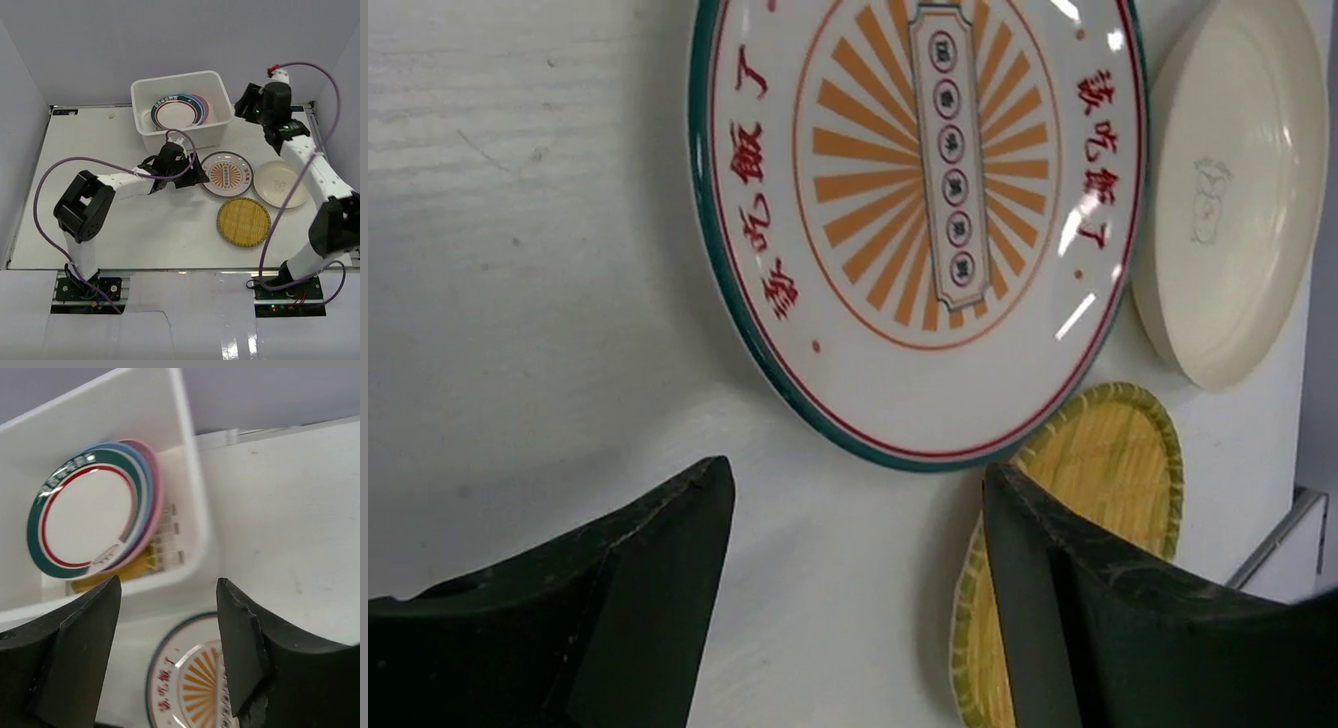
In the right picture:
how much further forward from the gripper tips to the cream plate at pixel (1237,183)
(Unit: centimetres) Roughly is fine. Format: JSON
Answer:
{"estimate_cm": 24}
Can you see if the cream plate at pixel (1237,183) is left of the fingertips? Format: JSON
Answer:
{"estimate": false}
